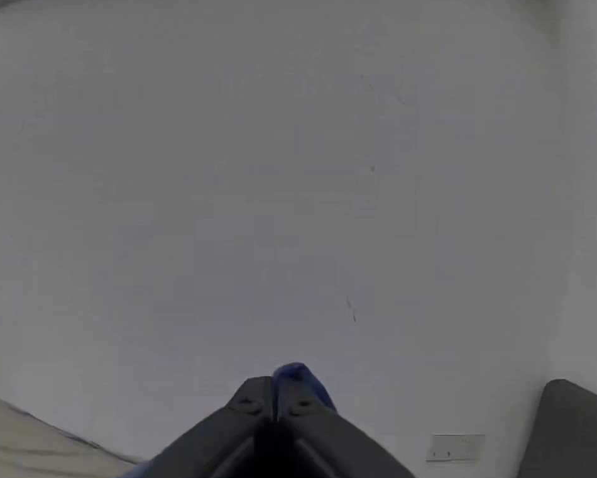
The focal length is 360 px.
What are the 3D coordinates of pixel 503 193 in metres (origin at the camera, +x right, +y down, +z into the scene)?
(0.603, -0.131, 0.939)

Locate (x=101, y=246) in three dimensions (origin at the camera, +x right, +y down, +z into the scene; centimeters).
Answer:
(-62.5, 2.4, 102.5)

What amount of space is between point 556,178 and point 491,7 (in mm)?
624

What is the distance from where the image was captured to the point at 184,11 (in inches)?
41.40

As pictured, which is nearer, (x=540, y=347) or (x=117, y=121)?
(x=540, y=347)

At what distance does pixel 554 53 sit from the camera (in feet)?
3.070

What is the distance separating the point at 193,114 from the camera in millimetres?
1025

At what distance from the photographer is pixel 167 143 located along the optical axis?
102.7 cm

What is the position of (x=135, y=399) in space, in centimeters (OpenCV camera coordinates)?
(-51.2, 51.3, 98.7)

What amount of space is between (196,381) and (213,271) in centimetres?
33.6

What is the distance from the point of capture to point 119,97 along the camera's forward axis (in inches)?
41.36

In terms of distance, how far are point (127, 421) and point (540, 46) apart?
74.04 inches

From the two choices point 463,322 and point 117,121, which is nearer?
point 463,322

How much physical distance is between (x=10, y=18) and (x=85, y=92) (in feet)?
2.704

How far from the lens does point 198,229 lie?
1.003 meters

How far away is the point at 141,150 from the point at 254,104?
15.13 inches

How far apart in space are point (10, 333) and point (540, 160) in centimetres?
194.2

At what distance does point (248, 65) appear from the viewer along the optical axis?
1.020 m

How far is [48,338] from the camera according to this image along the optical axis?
1.024m

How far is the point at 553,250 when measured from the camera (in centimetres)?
91.4

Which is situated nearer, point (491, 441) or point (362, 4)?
point (491, 441)
